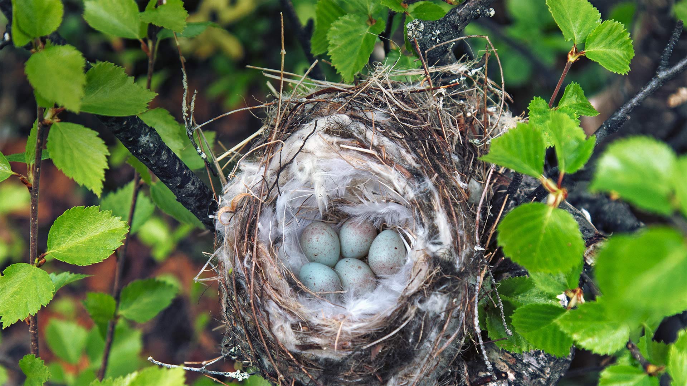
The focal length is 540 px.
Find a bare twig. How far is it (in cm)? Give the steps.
Pixel: (130, 222)
Endpoints: (100, 378), (155, 26)
Size in pixels = sqrt((155 - 100)**2 + (378 - 26)**2) = 356 px
True size ~ 13.2 cm
Depth = focal length * true size / size in pixels = 540 * 13.2 / 356 = 20.0 cm
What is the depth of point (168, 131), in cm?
17.2
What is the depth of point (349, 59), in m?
0.17
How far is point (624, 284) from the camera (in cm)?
9.0
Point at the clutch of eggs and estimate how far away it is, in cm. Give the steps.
Pixel: (352, 255)
Endpoints: (301, 267), (404, 249)
Size in pixels = sqrt((404 - 301)**2 + (267 - 249)**2) = 105 px
True size ~ 4.3 cm
Depth = focal length * true size / size in pixels = 540 * 4.3 / 105 = 22.1 cm
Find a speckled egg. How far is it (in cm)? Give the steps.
Pixel: (320, 244)
Endpoints: (308, 224), (334, 265)
Size in pixels = sqrt((334 - 308)**2 + (265 - 224)**2) = 49 px
True size ~ 2.0 cm
Depth = focal length * true size / size in pixels = 540 * 2.0 / 49 = 22.0 cm
